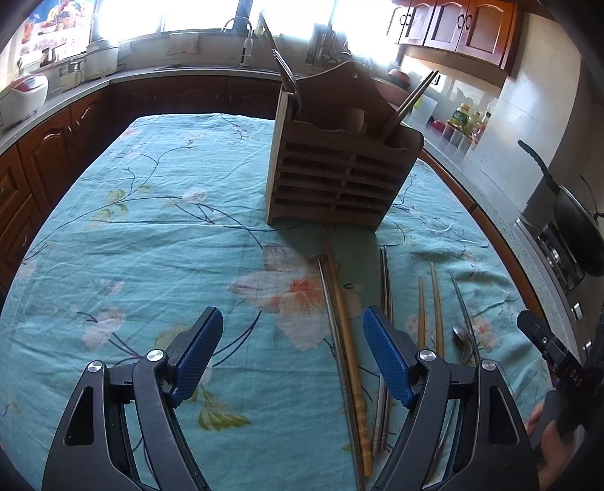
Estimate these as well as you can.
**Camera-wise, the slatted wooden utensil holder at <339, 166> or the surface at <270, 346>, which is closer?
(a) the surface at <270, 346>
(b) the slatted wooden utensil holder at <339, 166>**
a

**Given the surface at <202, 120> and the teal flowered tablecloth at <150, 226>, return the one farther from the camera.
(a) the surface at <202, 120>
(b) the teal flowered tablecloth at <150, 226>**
a

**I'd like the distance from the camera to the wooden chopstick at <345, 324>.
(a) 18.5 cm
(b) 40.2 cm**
a

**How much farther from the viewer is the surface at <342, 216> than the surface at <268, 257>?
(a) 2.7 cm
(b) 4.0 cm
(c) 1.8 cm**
b

